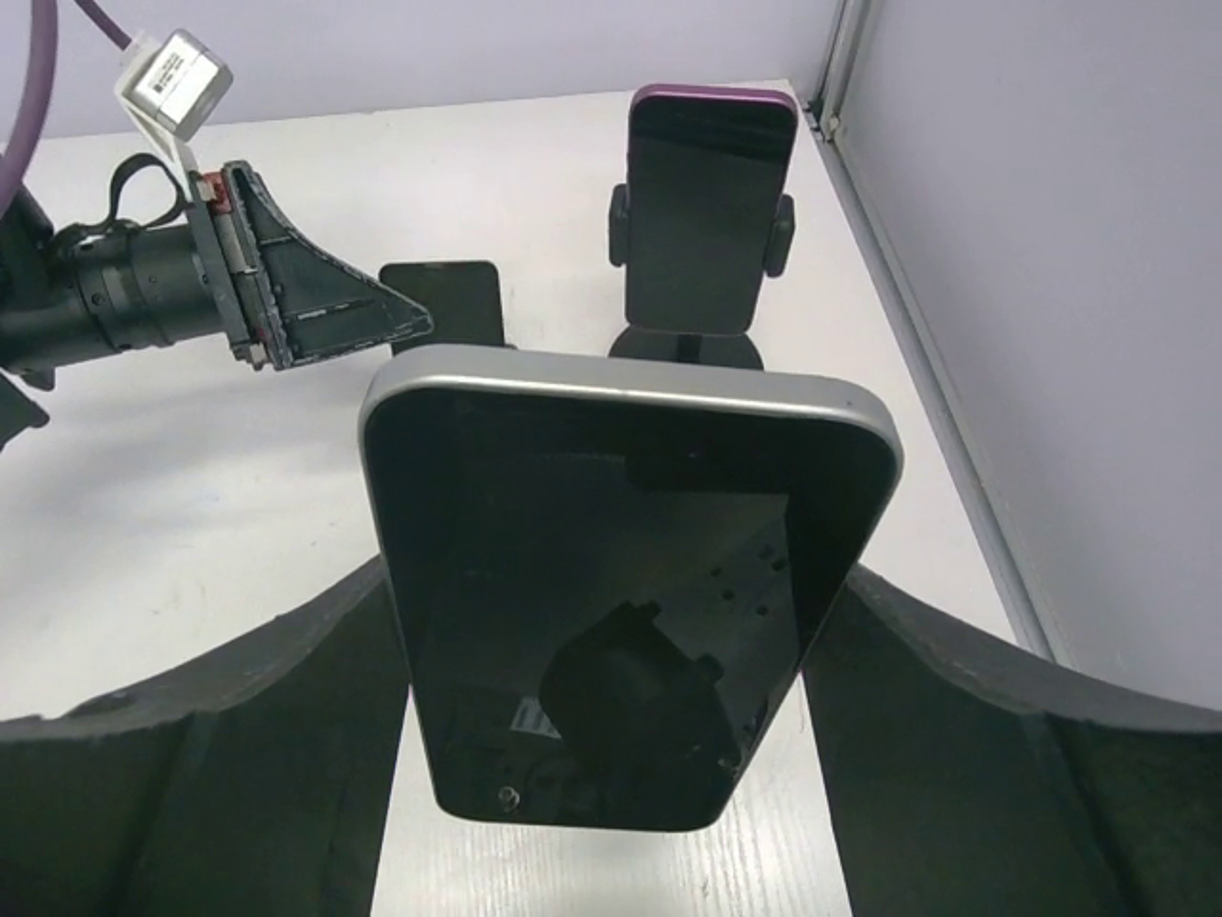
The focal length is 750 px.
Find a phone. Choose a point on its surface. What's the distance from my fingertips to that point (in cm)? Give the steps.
Where the fingertips would meet: at (606, 557), depth ~ 14.9 cm
Phone: at (711, 151), depth ~ 32.3 cm
Forward = object depth - fingertip depth = 32.3 - 14.9 = 17.4 cm
Right of the fingertips ~ 4.4 cm
Down from the fingertips ~ -15.5 cm
Total distance = sqrt(forward**2 + right**2 + down**2) = sqrt(17.4**2 + 4.4**2 + (-15.5)**2) = 23.7 cm
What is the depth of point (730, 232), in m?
0.357
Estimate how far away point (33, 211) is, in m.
0.325
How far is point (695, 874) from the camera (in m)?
0.378
